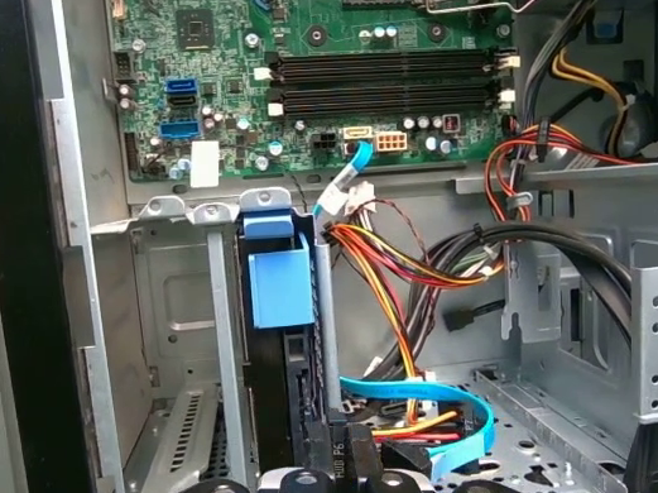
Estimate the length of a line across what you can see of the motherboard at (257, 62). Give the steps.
True size ≈ 22.9 cm
Opposite edges: (115, 62), (505, 62)
Size in pixels = 505 − 115 = 390 px
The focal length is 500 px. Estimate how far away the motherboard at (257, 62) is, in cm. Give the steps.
Depth = focal length × true size ÷ size in pixels = 500 × 22.9 ÷ 390 = 29.4 cm
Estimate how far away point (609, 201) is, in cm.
24.2
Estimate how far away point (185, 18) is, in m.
0.29
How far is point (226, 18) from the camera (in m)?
0.29
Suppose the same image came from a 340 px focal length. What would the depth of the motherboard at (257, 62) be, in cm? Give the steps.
Depth = focal length × true size ÷ size in pixels = 340 × 22.9 ÷ 390 = 20.0 cm
